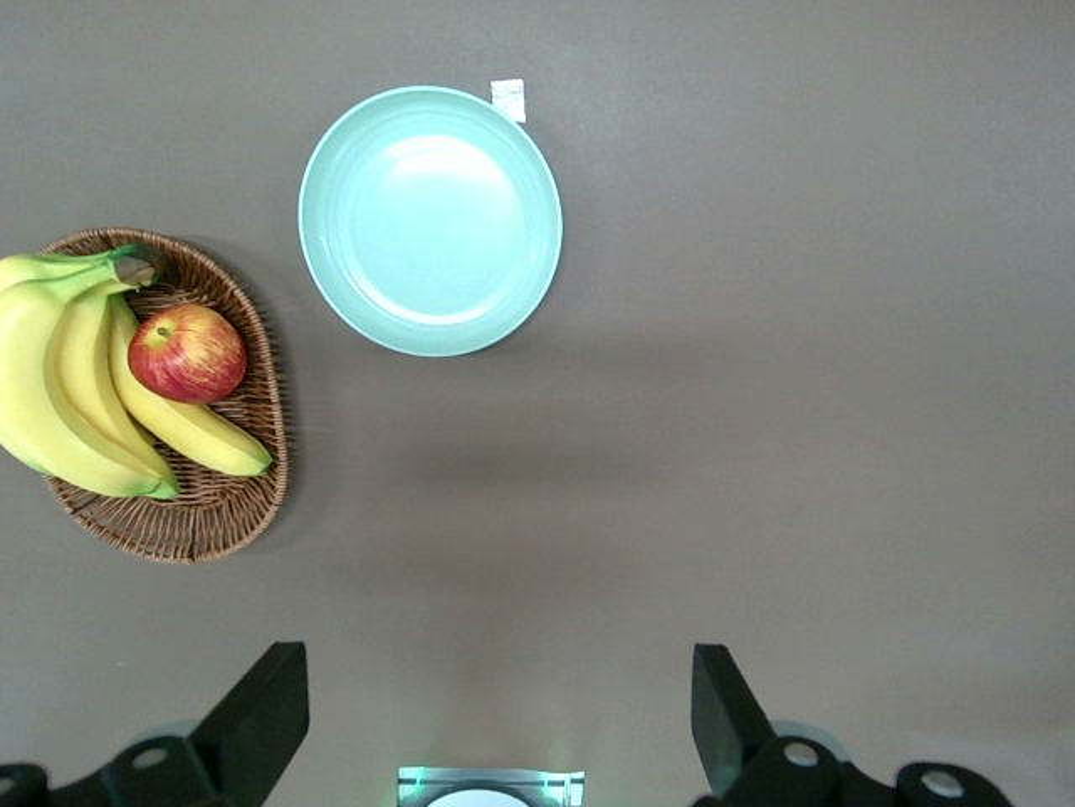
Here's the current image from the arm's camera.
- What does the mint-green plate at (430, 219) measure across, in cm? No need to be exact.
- ~20 centimetres.
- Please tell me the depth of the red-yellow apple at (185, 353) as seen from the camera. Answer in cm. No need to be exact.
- ~46 centimetres.
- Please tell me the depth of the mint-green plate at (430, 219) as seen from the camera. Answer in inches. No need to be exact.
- ~20 inches.
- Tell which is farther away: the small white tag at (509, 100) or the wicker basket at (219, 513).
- The wicker basket.
